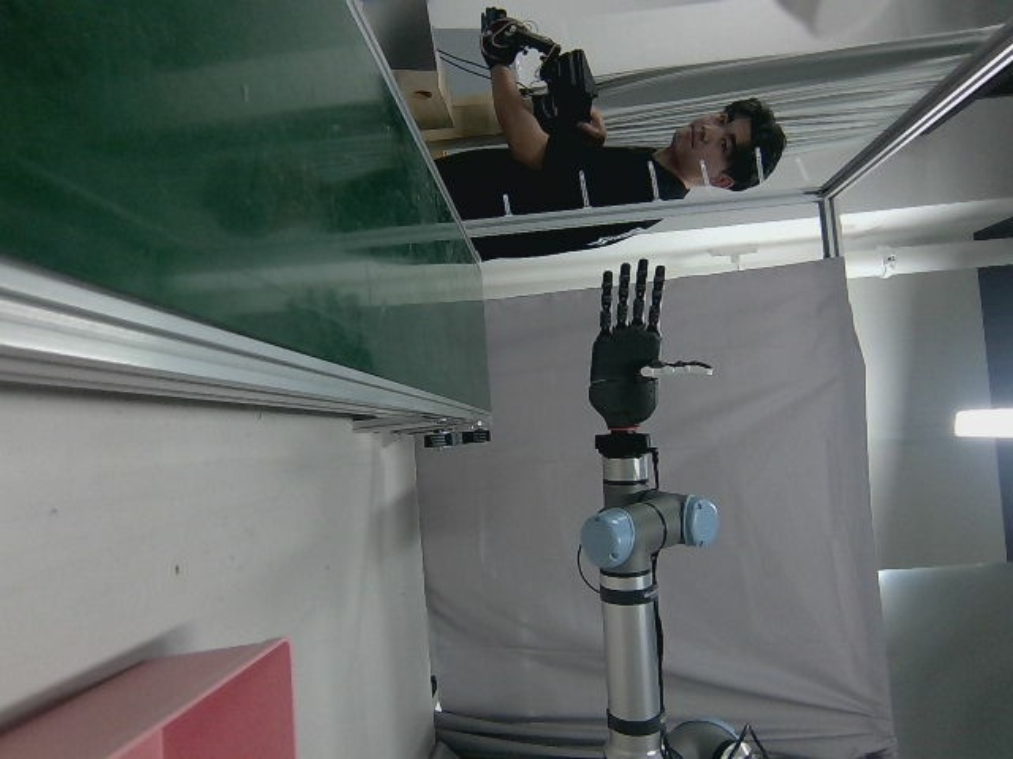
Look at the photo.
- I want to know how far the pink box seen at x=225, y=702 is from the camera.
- ~0.538 m
